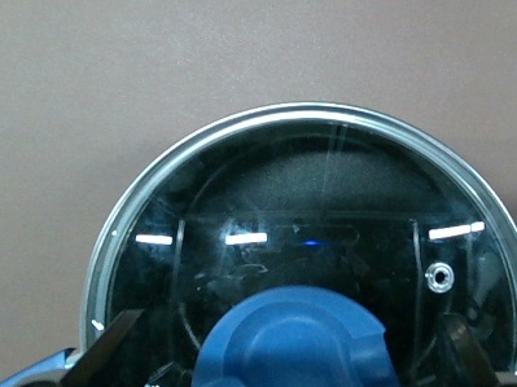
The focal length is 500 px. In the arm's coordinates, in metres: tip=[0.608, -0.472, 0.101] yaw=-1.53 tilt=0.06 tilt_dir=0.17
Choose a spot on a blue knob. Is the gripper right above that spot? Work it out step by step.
Blue knob: pixel (298, 359)
Where the gripper would land: (293, 323)
Offset right in the picture ≈ 0.003 m
Offset up in the picture ≈ 0.001 m
Picture right, in the arm's axes = (cos(yaw), sin(yaw)) = (cos(-1.53), sin(-1.53)) = (0.041, -0.999)
Picture up, in the arm's axes = (-sin(yaw), cos(yaw)) = (0.999, 0.041)
Move = offset right · picture right + offset up · picture up = 0.003 · (0.041, -0.999) + 0.001 · (0.999, 0.041) = (0.001, -0.003) m
Goal = tip + move = (0.608, -0.472) + (0.001, -0.003) = (0.609, -0.475) m
Length of the move = √(0.001² + (-0.003)²) = 0.003 m
Lined up (within 0.02 m)? 0.003 < 0.02, so yes
